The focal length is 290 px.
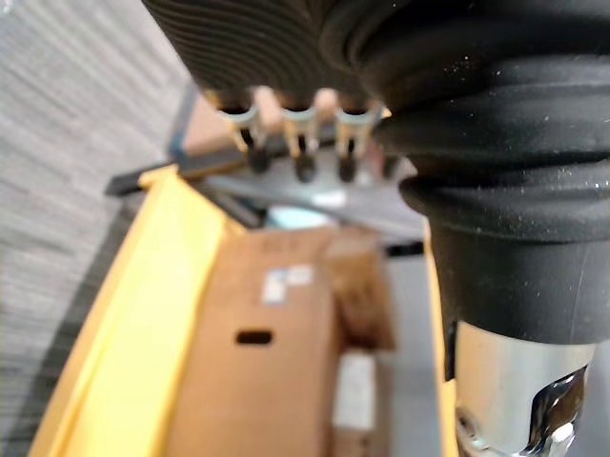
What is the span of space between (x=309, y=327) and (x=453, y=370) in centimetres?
37.2

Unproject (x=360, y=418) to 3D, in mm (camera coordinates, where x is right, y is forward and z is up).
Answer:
(71, 438, -272)

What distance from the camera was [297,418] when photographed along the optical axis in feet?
1.273

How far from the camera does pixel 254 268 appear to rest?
0.524m

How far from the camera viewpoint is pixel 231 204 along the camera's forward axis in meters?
0.588

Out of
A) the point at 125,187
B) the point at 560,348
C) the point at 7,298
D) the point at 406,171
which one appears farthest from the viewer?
the point at 125,187

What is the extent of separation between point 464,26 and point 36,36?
0.779 m

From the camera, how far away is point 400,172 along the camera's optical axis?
17.1 centimetres

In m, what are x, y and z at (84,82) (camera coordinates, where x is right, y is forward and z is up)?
(-0.464, 0.581, 0.317)

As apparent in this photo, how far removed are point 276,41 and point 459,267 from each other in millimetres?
69

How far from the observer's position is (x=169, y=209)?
1.659 feet

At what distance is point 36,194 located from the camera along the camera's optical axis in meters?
0.498

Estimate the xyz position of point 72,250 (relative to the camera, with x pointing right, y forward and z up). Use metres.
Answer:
(-0.450, 0.539, -0.023)

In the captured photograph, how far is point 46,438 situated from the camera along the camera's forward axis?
34.2cm

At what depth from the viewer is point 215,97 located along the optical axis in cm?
10.0

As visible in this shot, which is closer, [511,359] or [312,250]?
[511,359]

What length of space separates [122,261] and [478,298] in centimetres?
51.3

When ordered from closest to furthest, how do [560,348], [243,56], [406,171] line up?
1. [560,348]
2. [243,56]
3. [406,171]

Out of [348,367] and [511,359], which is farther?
[348,367]

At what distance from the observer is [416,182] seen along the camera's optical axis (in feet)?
0.216

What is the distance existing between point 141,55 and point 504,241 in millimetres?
904

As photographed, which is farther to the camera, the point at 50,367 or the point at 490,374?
the point at 50,367

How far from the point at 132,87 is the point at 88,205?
12.05 inches
